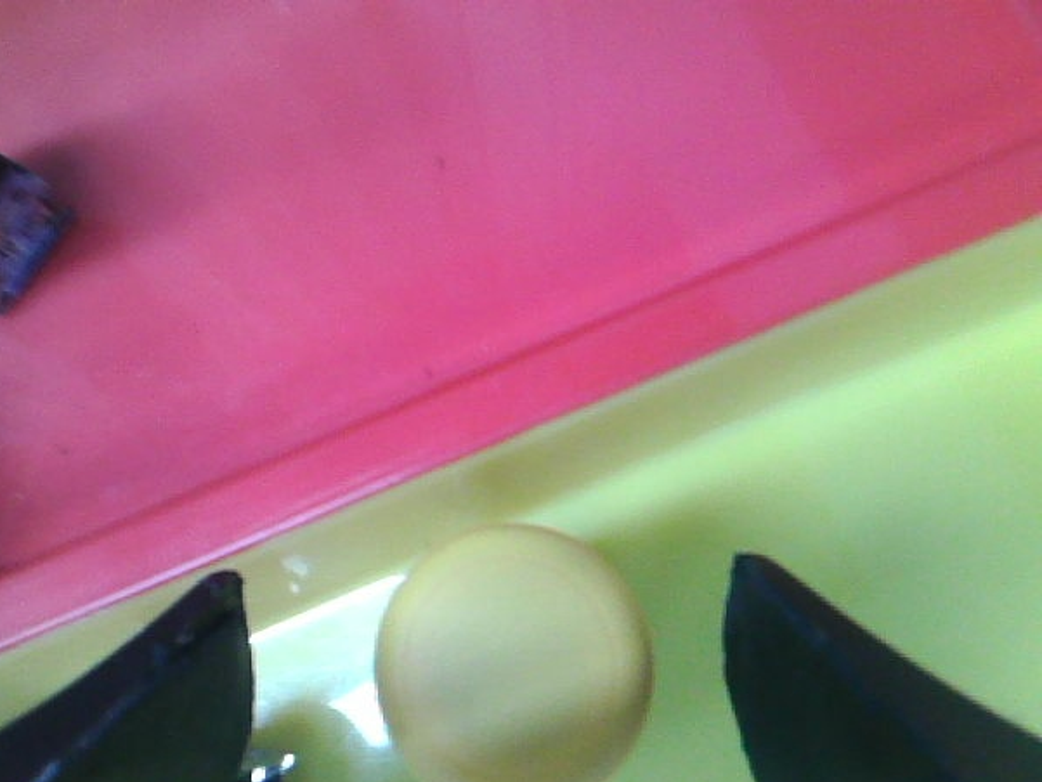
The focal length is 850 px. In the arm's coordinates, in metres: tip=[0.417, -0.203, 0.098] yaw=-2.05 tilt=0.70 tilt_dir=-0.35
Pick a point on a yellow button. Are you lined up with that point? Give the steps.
Yellow button: pixel (514, 666)
Where the gripper would land if lowered vertically: (504, 630)
Error right in the picture ≈ 0.001 m
Error up in the picture ≈ -0.004 m
Picture right, in the arm's axes = (cos(yaw), sin(yaw)) = (cos(-2.05), sin(-2.05)) = (-0.461, -0.887)
Picture up, in the arm's axes = (-sin(yaw), cos(yaw)) = (0.887, -0.461)
Move = error right × picture right + error up × picture up = 0.001 × (-0.461, -0.887) + (-0.004) × (0.887, -0.461) = (-0.004, 0.001) m
New position = tip + move = (0.417, -0.203) + (-0.004, 0.001) = (0.413, -0.202) m
Distance to move = √((-0.004)² + 0.001²) = 0.004 m
Lined up (within 0.02 m)? 0.004 < 0.02, so yes
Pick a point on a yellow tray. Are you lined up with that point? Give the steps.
Yellow tray: pixel (869, 451)
Where the gripper would land if lowered vertically: (504, 630)
Error right in the picture ≈ 0.075 m
Error up in the picture ≈ 0.042 m
Picture right, in the arm's axes = (cos(yaw), sin(yaw)) = (cos(-2.05), sin(-2.05)) = (-0.461, -0.887)
Picture up, in the arm's axes = (-sin(yaw), cos(yaw)) = (0.887, -0.461)
Move = error right × picture right + error up × picture up = 0.075 × (-0.461, -0.887) + 0.042 × (0.887, -0.461) = (0.003, -0.086) m
New position = tip + move = (0.417, -0.203) + (0.003, -0.086) = (0.420, -0.289) m
Distance to move = √(0.003² + (-0.086)²) = 0.086 m
Lined up (within 0.02 m)? 0.086 ≥ 0.02, so no
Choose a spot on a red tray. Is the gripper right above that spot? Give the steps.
Red tray: pixel (368, 228)
Where the gripper would land if lowered vertically: (504, 630)
Error right in the picture ≈ -0.040 m
Error up in the picture ≈ 0.104 m
Picture right, in the arm's axes = (cos(yaw), sin(yaw)) = (cos(-2.05), sin(-2.05)) = (-0.461, -0.887)
Picture up, in the arm's axes = (-sin(yaw), cos(yaw)) = (0.887, -0.461)
Move = error right × picture right + error up × picture up = -0.040 × (-0.461, -0.887) + 0.104 × (0.887, -0.461) = (0.111, -0.012) m
New position = tip + move = (0.417, -0.203) + (0.111, -0.012) = (0.528, -0.215) m
Distance to move = √(0.111² + (-0.012)²) = 0.112 m
Lined up (within 0.02 m)? 0.112 ≥ 0.02, so no
